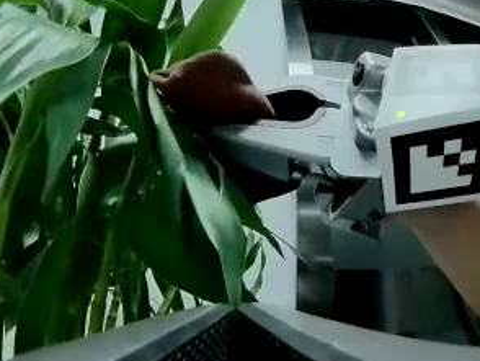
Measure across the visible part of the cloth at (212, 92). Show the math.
True size ≈ 5.2 cm
Opposite edges: (196, 56), (226, 124)
Size in pixels = √((226 − 196)² + (124 − 56)²) = 74 px
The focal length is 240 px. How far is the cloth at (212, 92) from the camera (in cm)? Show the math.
Depth = focal length × true size / size in pixels = 240 × 5.2 / 74 = 16.9 cm
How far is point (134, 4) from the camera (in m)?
0.20
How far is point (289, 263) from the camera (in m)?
0.52
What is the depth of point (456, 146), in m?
0.09
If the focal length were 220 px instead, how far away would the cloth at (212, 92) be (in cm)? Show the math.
Depth = focal length × true size / size in pixels = 220 × 5.2 / 74 = 15.5 cm
